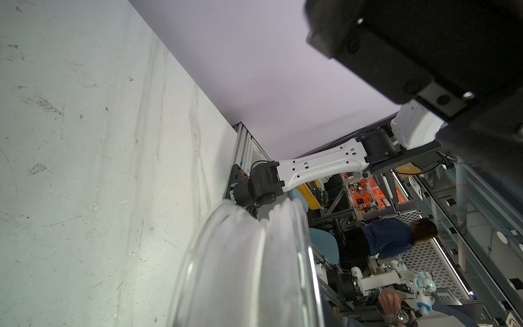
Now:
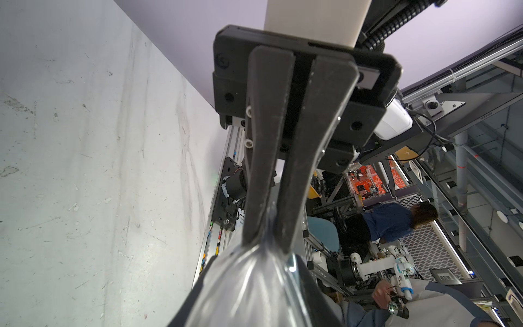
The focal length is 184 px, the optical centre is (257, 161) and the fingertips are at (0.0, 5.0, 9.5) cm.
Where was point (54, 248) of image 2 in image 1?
[74, 246]
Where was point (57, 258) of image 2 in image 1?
[76, 256]
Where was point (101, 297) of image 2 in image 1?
[115, 298]
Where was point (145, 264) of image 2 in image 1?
[156, 267]
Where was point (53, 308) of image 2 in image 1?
[71, 306]
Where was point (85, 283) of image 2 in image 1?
[101, 283]
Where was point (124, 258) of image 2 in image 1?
[138, 259]
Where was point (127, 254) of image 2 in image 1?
[140, 256]
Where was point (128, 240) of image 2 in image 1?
[141, 242]
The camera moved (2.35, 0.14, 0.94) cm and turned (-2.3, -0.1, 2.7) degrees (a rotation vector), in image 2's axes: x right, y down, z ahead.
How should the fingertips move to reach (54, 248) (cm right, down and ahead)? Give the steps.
Match in image 1: (74, 246)
Lens distortion: small
Without the rotation = (74, 246) rotated by (2.3, 0.1, -2.7) degrees = (82, 245)
Parallax in x = 82 − 54 = 28 px
Pixels from centre = 82 − 257 = -175 px
Depth = (focal length × move right − pixels from centre × move ahead) / parallax = (184 × 2.35 − (-175) × 0.94) / 28 = (432.4 − (-164.5)) / 28 = 596.9 / 28 = 21.3 cm
Right of the camera ≈ -23.5 cm
Down from the camera ≈ 9.5 cm
From the fingertips = (right, down, depth) − fingertips = (-23.5, 9.5, 21.3) − (0.0, 5.0, 9.5) = (-23.5, 4.5, 11.8) cm
Would the fingertips close on that exact spot? no
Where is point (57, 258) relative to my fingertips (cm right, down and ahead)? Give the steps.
Match in image 1: (76, 256)
Lens distortion: small
Without the rotation = (76, 256) rotated by (2.3, 0.1, -2.7) degrees = (85, 255)
Parallax in x = 85 − 57 = 28 px
Pixels from centre = 85 − 257 = -172 px
Depth = (focal length × move right − pixels from centre × move ahead) / parallax = (184 × 2.35 − (-172) × 0.94) / 28 = (432.4 − (-161.68)) / 28 = 594.08 / 28 = 21.2 cm
Right of the camera ≈ -23.1 cm
Down from the camera ≈ 10.6 cm
From the fingertips = (right, down, depth) − fingertips = (-23.1, 10.6, 21.2) − (0.0, 5.0, 9.5) = (-23.1, 5.6, 11.7) cm
Would the fingertips close on that exact spot? no
